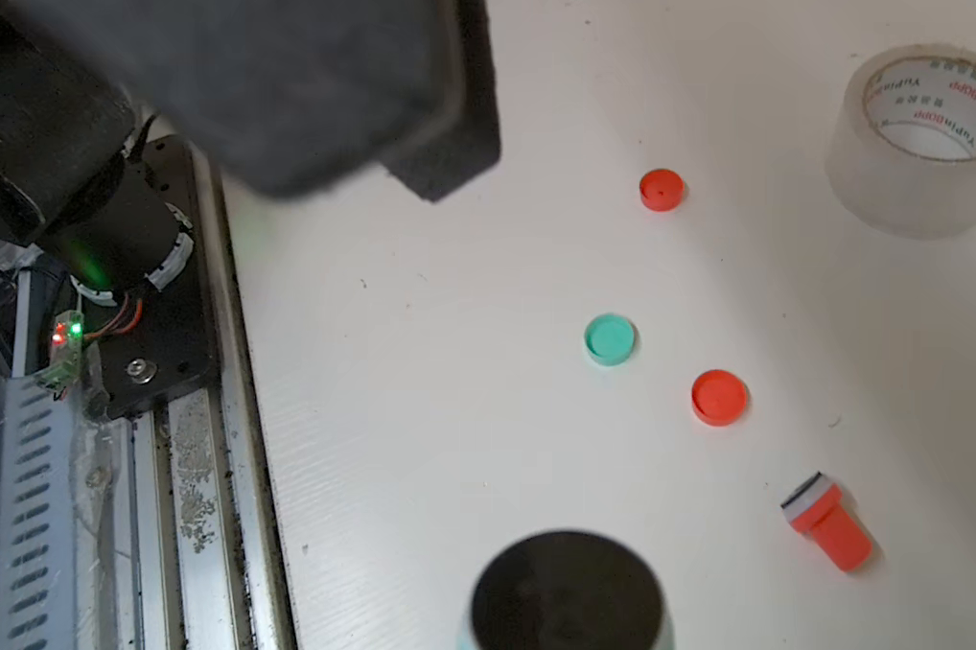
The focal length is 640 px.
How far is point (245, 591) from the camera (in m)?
0.307
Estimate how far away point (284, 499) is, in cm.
32.4
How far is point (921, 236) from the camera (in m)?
0.359
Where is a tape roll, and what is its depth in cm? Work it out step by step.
Position in the image: (939, 114)
Edge pixels: (900, 235), (962, 49)
Size in pixels = sqrt((962 - 900)^2 + (235 - 49)^2) = 196 px
Real size: about 10.5 cm
Depth = focal length * real size / size in pixels = 640 * 10.5 / 196 = 34.3 cm
